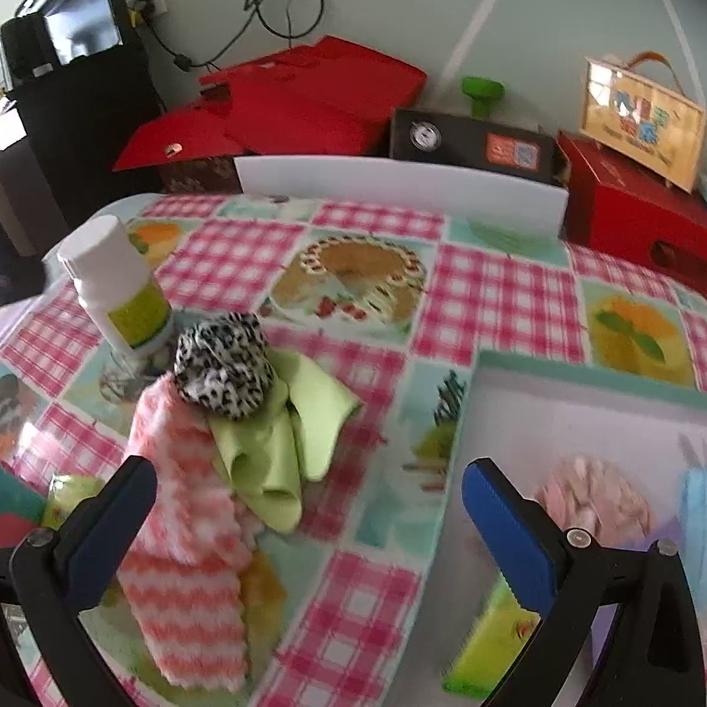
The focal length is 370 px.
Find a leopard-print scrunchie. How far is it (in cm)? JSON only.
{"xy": [222, 372], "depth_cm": 18.3}
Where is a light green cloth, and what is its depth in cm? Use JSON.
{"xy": [282, 455], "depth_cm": 16.6}
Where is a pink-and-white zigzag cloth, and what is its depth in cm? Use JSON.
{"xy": [186, 527], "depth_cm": 14.0}
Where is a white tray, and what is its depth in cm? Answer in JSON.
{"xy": [618, 394], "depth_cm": 16.0}
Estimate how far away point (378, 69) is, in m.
0.428
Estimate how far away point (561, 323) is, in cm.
22.0
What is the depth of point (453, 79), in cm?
46.7
